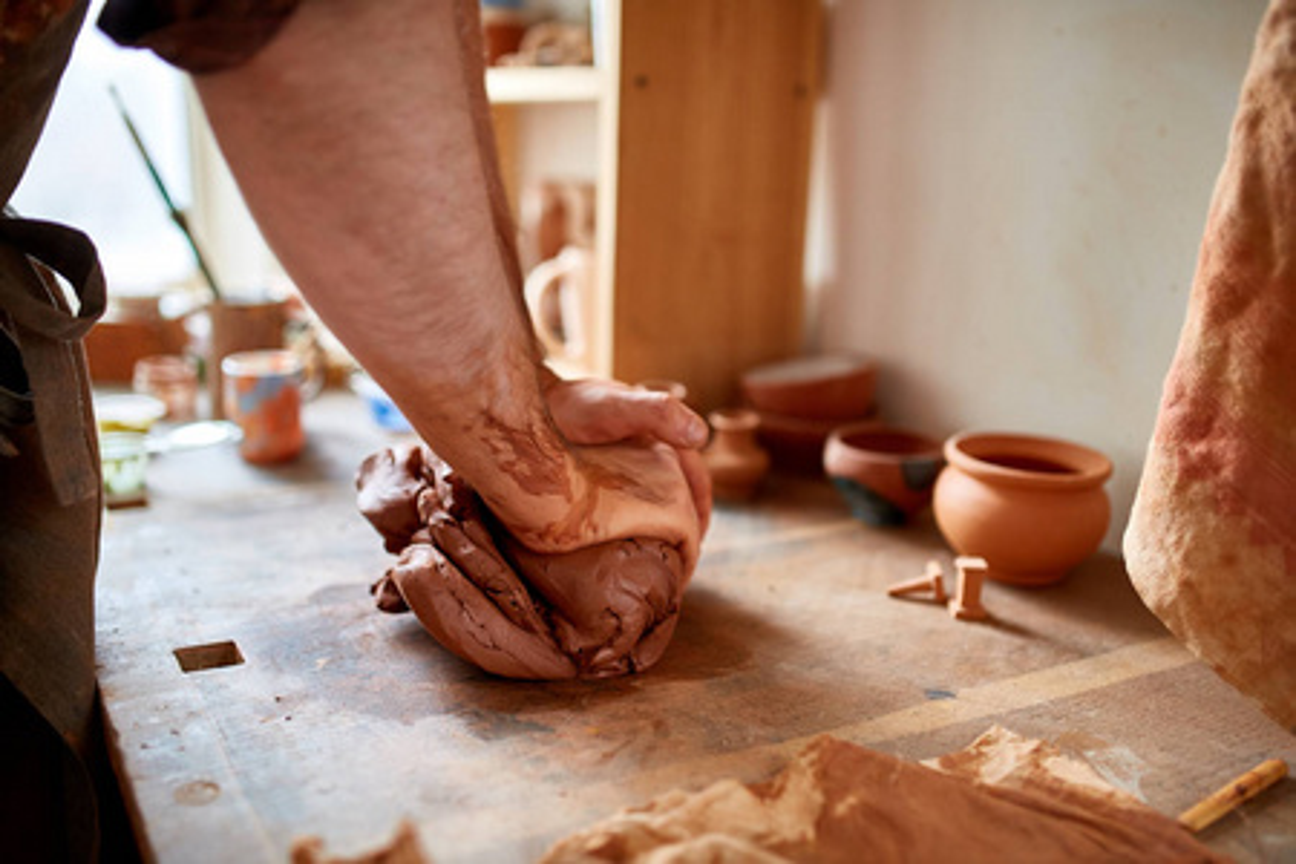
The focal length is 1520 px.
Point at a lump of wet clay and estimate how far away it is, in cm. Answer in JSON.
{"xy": [514, 580], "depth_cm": 100.8}
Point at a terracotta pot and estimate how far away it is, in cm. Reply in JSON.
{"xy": [1023, 502], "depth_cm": 113.8}
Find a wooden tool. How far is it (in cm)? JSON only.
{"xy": [1234, 796], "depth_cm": 89.1}
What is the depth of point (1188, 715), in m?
0.988
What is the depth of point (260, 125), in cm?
82.7
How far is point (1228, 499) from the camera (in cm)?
92.8
